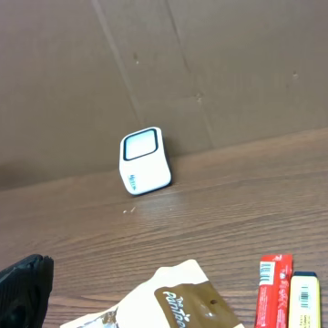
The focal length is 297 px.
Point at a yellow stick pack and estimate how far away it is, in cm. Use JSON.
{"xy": [303, 301], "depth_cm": 25.6}
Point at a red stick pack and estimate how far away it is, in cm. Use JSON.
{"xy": [273, 290], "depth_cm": 27.9}
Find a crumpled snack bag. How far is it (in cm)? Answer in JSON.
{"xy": [179, 305], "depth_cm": 28.4}
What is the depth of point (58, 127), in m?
0.730
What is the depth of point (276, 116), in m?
0.585
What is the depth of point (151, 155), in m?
0.544
